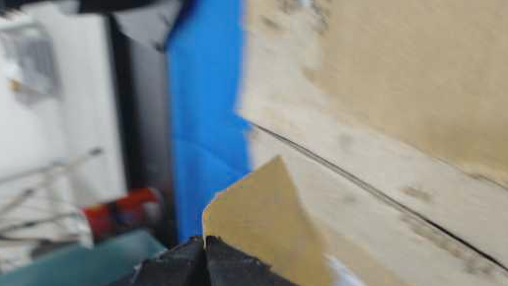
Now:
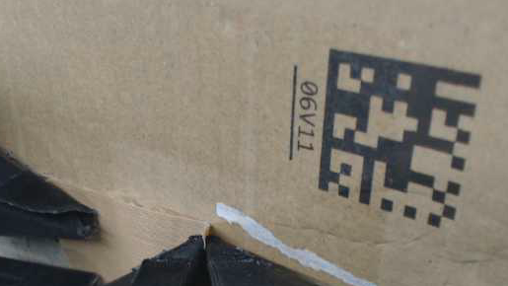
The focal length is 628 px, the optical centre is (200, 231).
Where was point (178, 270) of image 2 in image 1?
on the gripper
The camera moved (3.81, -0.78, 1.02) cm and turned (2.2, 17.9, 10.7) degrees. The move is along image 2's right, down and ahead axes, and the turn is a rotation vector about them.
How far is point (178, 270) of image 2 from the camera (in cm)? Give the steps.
Match in image 1: it moves with the camera, so can't triangulate
Depth by eye ≈ 11.5 cm
